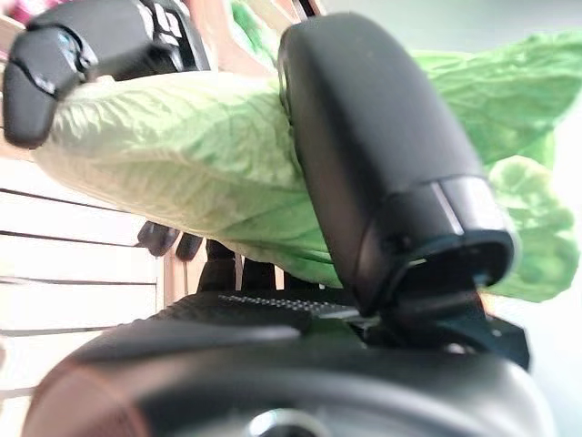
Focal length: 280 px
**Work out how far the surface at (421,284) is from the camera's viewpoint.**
6.2 centimeters

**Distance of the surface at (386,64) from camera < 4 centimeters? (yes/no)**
no

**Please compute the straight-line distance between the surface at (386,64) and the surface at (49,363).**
53.5 centimeters

